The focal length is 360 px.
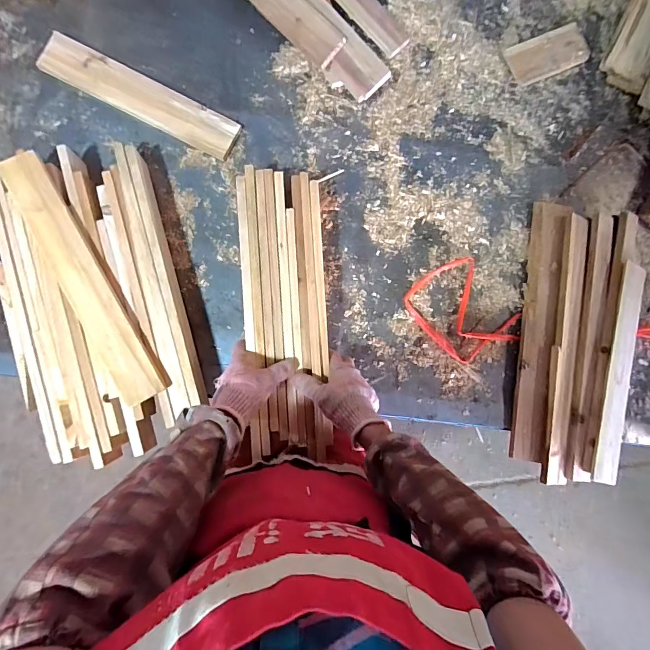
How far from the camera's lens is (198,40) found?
0.662 metres

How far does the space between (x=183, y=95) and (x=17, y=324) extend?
46.8 centimetres

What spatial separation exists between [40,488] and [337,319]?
3.915 ft

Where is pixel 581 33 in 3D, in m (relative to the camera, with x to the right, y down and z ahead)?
(0.517, -0.588, 0.734)

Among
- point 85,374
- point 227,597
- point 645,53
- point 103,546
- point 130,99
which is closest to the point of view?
point 227,597

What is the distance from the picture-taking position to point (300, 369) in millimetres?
567

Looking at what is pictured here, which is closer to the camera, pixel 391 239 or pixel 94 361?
pixel 94 361

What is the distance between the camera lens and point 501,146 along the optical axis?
0.705 meters

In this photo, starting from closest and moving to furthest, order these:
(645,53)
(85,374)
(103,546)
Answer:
(103,546), (85,374), (645,53)

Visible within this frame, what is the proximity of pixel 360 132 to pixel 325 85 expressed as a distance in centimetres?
11.1

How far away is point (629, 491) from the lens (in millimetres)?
1297

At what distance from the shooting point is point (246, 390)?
478 mm

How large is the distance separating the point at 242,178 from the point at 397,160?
29.5cm

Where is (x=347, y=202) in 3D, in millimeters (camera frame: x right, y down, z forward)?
(41, -224, 665)

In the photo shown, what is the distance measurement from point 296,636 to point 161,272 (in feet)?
1.694

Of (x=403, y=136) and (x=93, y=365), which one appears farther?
(x=403, y=136)

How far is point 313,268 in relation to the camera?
1.909 feet

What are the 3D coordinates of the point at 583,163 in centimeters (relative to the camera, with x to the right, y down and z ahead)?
(50.6, -31.6, 71.3)

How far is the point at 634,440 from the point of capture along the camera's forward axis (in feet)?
2.187

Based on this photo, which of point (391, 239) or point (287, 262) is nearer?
point (287, 262)

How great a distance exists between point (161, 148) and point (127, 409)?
449 millimetres

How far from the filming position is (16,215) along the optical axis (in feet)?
1.810

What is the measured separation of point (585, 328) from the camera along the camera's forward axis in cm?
66.8
